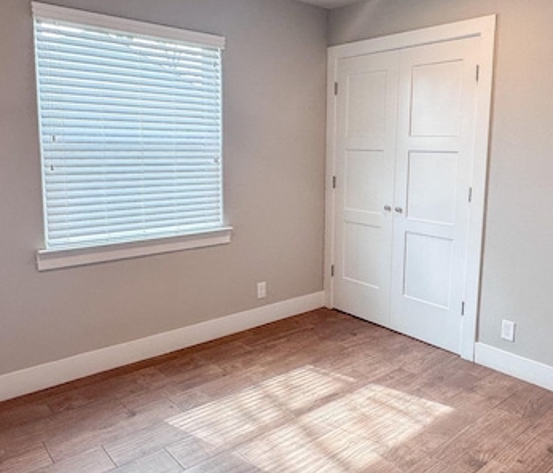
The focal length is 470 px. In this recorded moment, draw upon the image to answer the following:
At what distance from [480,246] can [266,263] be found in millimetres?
1580

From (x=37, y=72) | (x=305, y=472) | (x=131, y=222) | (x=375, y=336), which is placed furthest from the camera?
(x=375, y=336)

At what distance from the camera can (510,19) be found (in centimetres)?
268

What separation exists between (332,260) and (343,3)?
208 centimetres

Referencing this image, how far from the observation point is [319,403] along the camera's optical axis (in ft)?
8.70

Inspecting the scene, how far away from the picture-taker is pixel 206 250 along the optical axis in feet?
11.1

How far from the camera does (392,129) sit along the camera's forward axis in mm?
3413

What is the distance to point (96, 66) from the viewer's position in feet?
8.96

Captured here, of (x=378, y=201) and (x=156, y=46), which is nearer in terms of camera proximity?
(x=156, y=46)

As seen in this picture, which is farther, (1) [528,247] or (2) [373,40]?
(2) [373,40]

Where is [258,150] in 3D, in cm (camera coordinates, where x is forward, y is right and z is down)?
(353, -12, -65)

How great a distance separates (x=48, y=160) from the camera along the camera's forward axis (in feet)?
8.71

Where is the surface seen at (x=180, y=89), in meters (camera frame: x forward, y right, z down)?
(3.07, -0.62, -0.96)

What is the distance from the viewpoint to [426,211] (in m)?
3.29

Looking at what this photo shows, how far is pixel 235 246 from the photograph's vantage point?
3529mm

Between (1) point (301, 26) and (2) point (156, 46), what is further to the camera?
(1) point (301, 26)

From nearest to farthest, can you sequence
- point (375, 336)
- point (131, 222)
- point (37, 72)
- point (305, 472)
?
point (305, 472), point (37, 72), point (131, 222), point (375, 336)

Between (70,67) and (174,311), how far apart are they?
1.66 metres

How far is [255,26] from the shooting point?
3.36 metres

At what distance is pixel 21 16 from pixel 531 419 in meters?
3.39

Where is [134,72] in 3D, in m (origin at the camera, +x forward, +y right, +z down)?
(2.87, -0.85, -1.00)

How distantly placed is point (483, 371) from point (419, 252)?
89 centimetres

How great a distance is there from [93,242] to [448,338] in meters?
2.41
